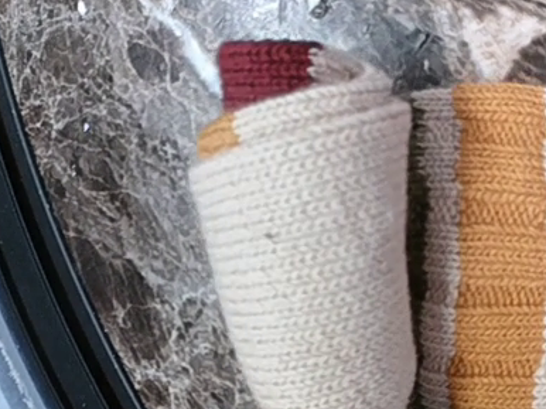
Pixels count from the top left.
<question>What's the 3D distance the spot at (480, 21) to the spot at (242, 354) in centimetres? Just the number.</question>
<answer>6.7</answer>
<question>Which one is more in the foreground, the spot at (123, 43) or the spot at (4, 160)?</question>
<answer>spot at (123, 43)</answer>
<question>Next: the spot at (177, 319) or the spot at (381, 310), which is closer to the camera?</question>
<answer>spot at (381, 310)</answer>
<question>Of the two, the spot at (122, 89) and the spot at (480, 21), which one is farther back?</question>
<answer>spot at (122, 89)</answer>
<question>Quick sanity check: the spot at (242, 354) more than 5 centimeters out from the camera? (yes/no)</question>
<answer>yes</answer>
